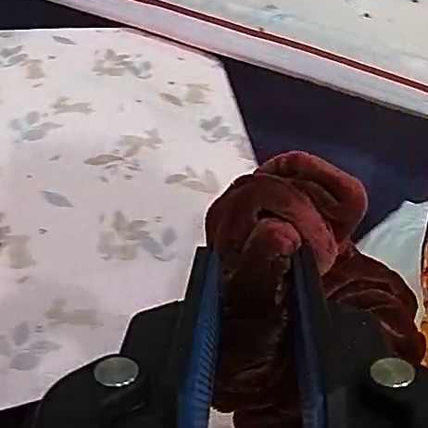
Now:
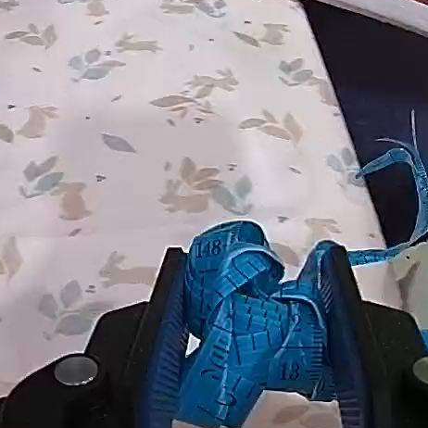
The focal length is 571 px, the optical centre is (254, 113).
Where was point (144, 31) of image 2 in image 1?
[79, 94]
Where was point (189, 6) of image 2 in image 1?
[119, 69]
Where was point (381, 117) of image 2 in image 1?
hidden
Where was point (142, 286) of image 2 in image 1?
[83, 326]
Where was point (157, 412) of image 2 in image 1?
on the gripper
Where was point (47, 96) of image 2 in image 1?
out of view
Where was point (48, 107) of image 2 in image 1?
out of view
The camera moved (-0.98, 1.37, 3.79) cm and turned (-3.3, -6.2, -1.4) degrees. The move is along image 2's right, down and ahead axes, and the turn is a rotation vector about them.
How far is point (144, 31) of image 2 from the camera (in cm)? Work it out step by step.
Same point in image 1: (79, 94)
Lens distortion: too large to triangulate
Depth by eye: about 35.8 cm
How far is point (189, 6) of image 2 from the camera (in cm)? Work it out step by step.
Same point in image 1: (119, 69)
Lens distortion: small
With the camera's turn undone = (119, 69) rotated by (3.3, 6.2, 1.4) degrees = (184, 34)
Shift in y = 34 - 6 = 28 px
Pixels from centre = 34 - 113 = -79 px
Depth = (focal length * move down - pixels from centre * move ahead) / shift = (571 * 1.37 - (-79) * 3.79) / 28 = (782.27 - (-299.41)) / 28 = 1081.68 / 28 = 38.6 cm
